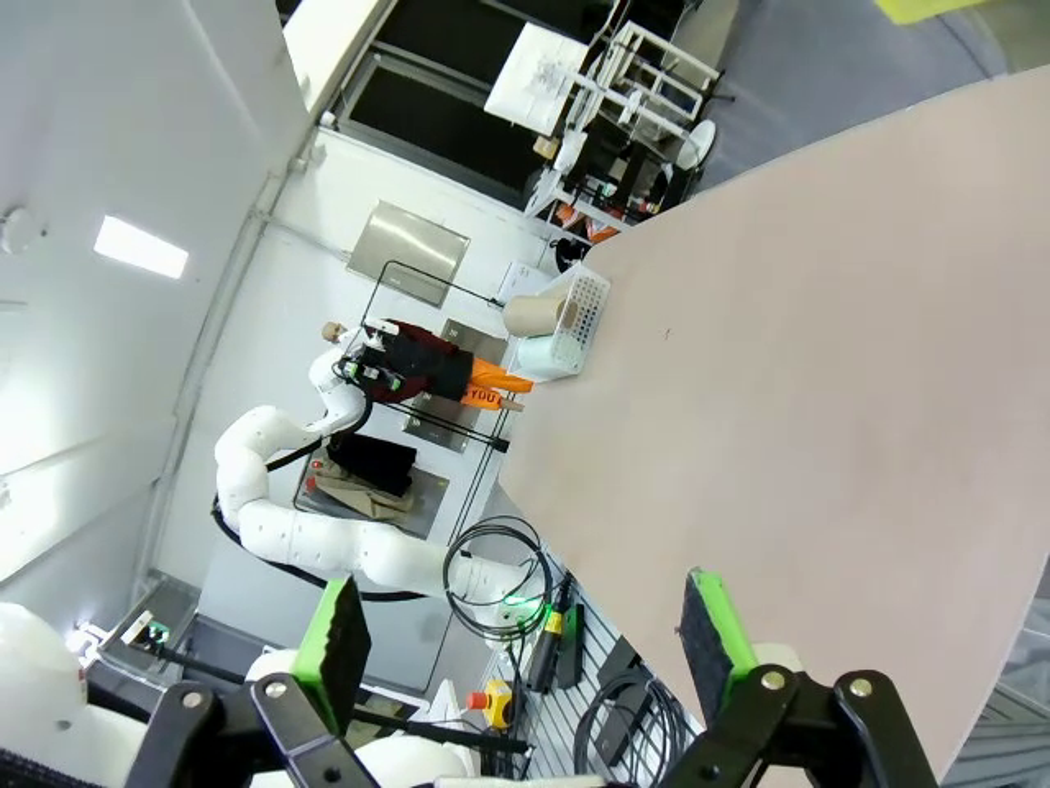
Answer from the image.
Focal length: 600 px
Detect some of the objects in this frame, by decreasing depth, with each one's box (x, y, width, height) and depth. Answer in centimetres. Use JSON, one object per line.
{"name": "black cloth", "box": [328, 433, 89, 64], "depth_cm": 431.6}
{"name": "ceiling light", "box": [94, 215, 95, 64], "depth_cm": 217.7}
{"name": "brown paper roll", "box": [504, 296, 72, 41], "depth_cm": 113.8}
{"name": "white plastic basket", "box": [514, 264, 96, 119], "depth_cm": 109.7}
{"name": "yellow object", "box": [482, 680, 30, 49], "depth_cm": 108.3}
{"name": "yellow and black screwdriver", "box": [527, 573, 46, 121], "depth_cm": 105.3}
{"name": "black cable coil", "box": [573, 670, 114, 115], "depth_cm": 68.6}

